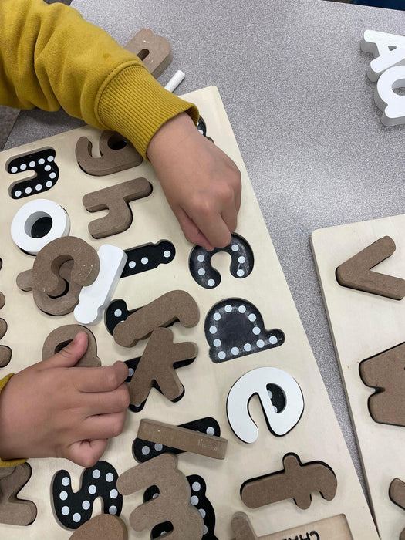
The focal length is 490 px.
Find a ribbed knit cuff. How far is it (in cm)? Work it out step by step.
Location: (139, 106)
Endpoints: (99, 97), (197, 119)
Span in pixels = √((197 - 99)² + (119 - 97)²) = 100 px
Real span ≈ 7.8 cm
Depth = focal length × real span / span in pixels = 490 × 7.8 / 100 = 38.2 cm
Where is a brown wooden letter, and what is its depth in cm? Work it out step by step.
Location: (291, 484)
Endpoints: (241, 494), (335, 476)
Span in pixels = √((335 - 241)² + (494 - 476)²) = 96 px
Real span ≈ 6.4 cm
Depth = focal length × real span / span in pixels = 490 × 6.4 / 96 = 32.7 cm
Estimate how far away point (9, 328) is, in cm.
38.2
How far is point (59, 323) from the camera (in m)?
0.379
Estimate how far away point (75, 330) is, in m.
0.370
